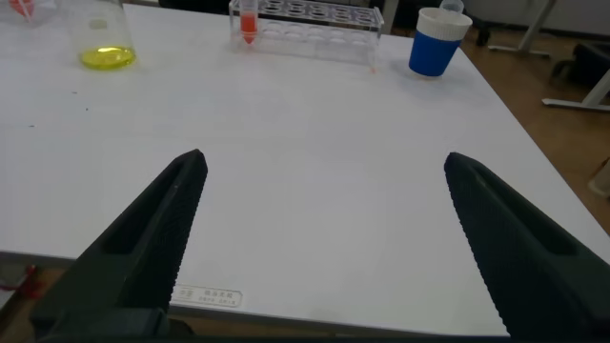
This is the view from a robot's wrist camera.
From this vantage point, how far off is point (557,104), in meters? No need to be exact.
1.98 m

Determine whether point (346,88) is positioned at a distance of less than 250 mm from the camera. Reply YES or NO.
NO

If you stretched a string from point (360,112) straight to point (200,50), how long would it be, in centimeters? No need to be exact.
29 cm

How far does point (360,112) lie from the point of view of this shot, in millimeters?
410 mm

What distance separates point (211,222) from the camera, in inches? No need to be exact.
10 in

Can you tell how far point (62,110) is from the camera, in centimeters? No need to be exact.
35 cm

